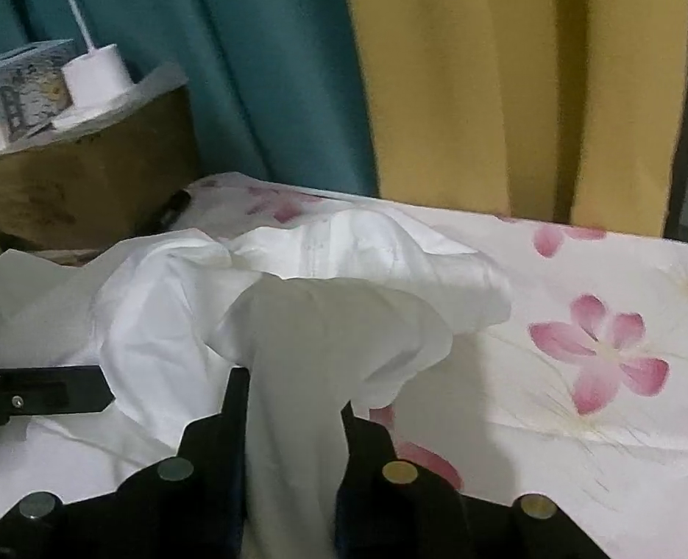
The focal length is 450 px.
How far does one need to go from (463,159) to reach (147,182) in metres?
0.322

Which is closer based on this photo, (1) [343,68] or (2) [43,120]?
(1) [343,68]

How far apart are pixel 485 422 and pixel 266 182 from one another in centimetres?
35.1

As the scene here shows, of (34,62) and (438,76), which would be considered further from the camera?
(34,62)

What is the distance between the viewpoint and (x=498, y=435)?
0.229 metres

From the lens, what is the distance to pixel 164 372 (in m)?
0.148

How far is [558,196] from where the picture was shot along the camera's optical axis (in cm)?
40.9

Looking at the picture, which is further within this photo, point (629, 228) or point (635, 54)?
point (629, 228)

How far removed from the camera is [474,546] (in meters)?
0.069

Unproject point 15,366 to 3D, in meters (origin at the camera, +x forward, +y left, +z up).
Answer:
(0.152, 0.138, -0.038)

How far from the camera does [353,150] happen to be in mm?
429

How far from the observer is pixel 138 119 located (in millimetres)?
417

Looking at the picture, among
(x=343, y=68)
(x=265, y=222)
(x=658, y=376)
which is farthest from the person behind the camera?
(x=265, y=222)

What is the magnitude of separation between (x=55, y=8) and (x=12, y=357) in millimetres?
536

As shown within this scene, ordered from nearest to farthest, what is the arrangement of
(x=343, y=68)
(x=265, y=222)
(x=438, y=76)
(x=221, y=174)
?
(x=438, y=76) → (x=343, y=68) → (x=265, y=222) → (x=221, y=174)

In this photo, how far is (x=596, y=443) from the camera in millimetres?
212

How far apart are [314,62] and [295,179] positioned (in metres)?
0.137

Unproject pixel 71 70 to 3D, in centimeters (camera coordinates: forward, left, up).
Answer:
(45.6, 34.0, 27.0)

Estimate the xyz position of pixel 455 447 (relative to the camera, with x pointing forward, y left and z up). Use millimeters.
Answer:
(228, -62, -90)

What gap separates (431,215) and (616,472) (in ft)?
0.924

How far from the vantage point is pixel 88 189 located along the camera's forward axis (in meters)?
0.379

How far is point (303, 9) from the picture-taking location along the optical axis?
33.9cm
